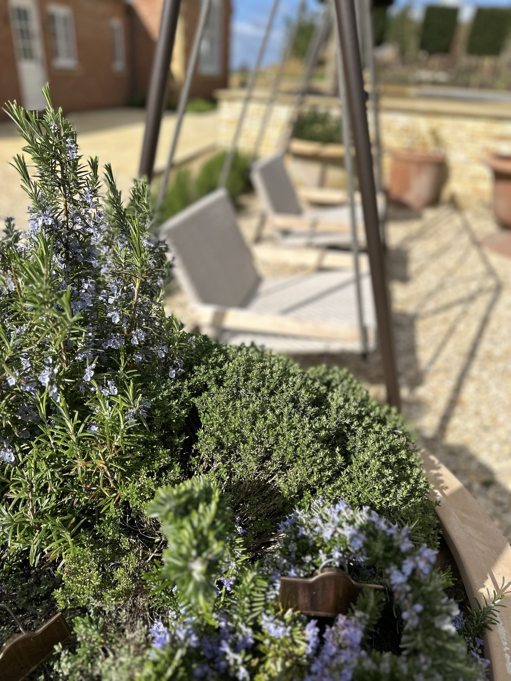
Give the depth of the green shrub near [204, 184] relative to the camera. In centimeters, please. Just the number. 452
does the spot at [73, 198] sit closer to the lens than the spot at [418, 129] does
Answer yes or no. yes
How far is the spot at [363, 453] from me, looking through this camera? In centimeters, please. Just the number. 166
